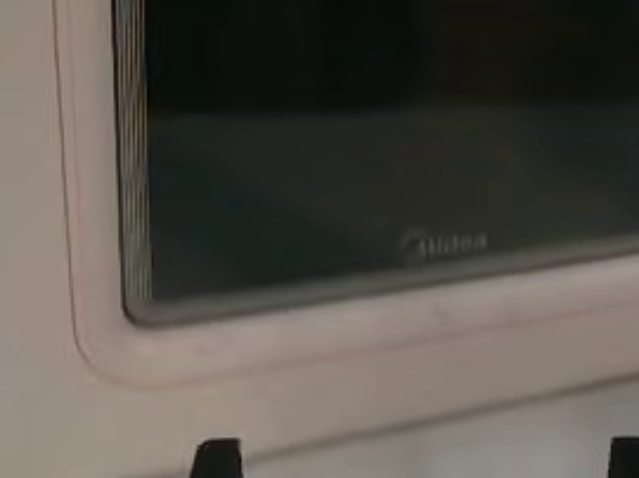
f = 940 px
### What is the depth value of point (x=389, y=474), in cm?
35.5 cm

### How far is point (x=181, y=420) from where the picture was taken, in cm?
32.6 cm

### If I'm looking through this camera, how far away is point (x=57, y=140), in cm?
26.3 cm

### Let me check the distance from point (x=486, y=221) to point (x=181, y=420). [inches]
5.0 in

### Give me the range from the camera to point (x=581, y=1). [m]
0.306 m

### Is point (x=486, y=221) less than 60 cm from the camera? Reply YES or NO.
YES

